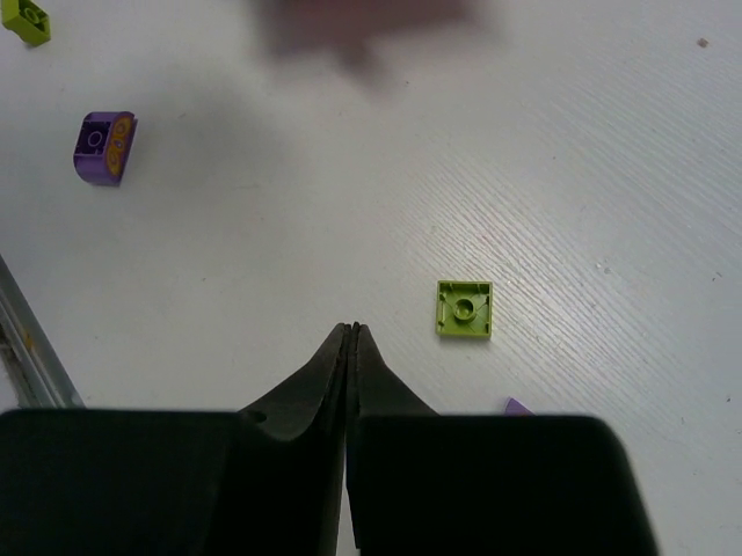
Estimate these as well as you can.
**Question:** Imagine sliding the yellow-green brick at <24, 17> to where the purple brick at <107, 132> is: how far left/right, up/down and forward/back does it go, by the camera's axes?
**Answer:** 10.4cm right; 12.3cm down; 4.8cm back

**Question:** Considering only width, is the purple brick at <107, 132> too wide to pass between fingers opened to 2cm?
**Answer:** yes

